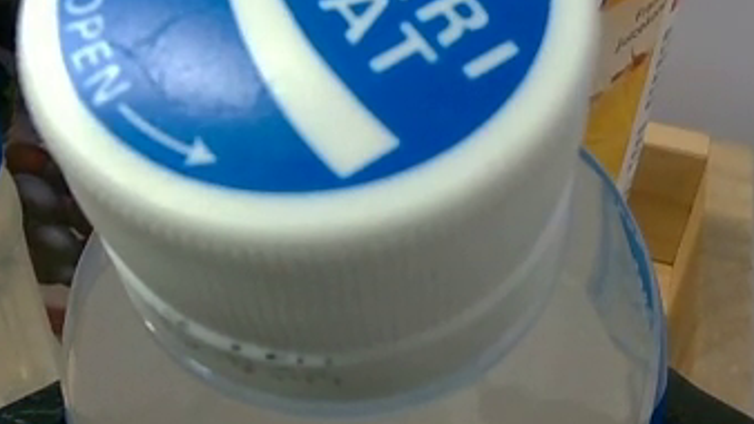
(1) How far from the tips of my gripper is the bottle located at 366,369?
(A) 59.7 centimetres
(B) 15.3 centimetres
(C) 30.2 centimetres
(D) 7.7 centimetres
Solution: (D) 7.7 centimetres
